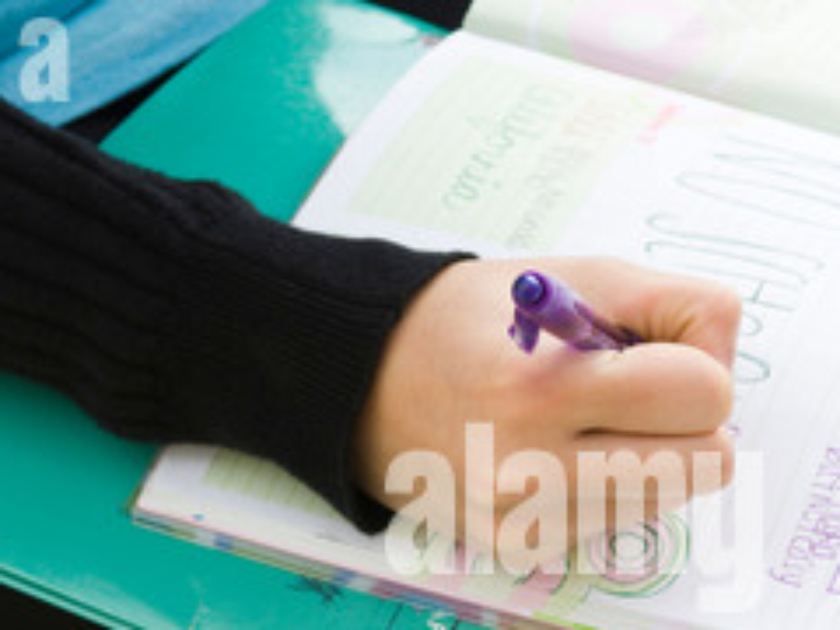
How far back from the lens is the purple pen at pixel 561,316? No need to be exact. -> 57 centimeters
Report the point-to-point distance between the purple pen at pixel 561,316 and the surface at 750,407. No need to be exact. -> 7 centimeters
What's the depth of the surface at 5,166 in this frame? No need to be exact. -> 62 centimeters
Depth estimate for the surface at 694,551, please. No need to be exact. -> 61 centimeters
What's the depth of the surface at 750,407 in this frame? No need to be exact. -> 62 centimeters
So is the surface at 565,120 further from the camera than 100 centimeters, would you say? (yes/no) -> no
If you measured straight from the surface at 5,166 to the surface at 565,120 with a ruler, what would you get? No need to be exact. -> 14 centimeters
